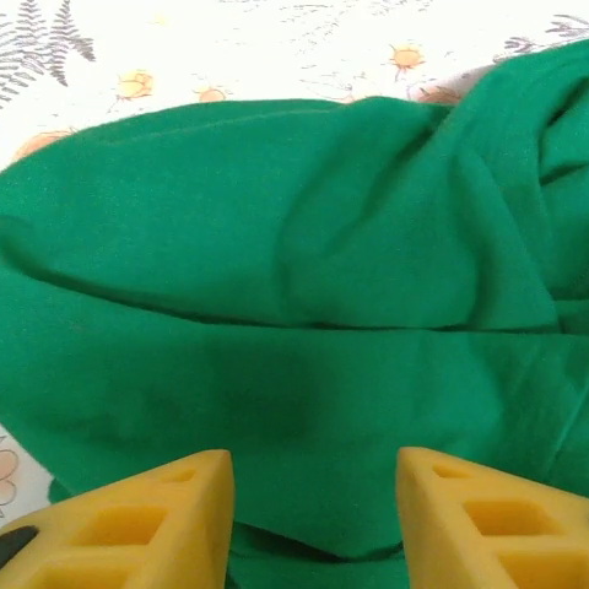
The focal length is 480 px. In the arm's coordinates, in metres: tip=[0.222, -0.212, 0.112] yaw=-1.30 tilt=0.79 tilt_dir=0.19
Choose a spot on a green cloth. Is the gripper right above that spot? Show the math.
Green cloth: at (308, 287)
Spot straight below the gripper: (301, 467)
Offset right in the picture ≈ 0.003 m
Offset up in the picture ≈ 0.055 m
Picture right, in the arm's axes = (cos(yaw), sin(yaw)) = (cos(-1.30), sin(-1.30)) = (0.267, -0.964)
Picture up, in the arm's axes = (-sin(yaw), cos(yaw)) = (0.964, 0.267)
Move = offset right × picture right + offset up × picture up = 0.003 × (0.267, -0.964) + 0.055 × (0.964, 0.267) = (0.054, 0.012) m
Target = tip + move = (0.222, -0.212) + (0.054, 0.012) = (0.276, -0.200) m
Distance to move = √(0.054² + 0.012²) = 0.055 m
Lined up (within 0.02 m)? 0.055 ≥ 0.02, so no
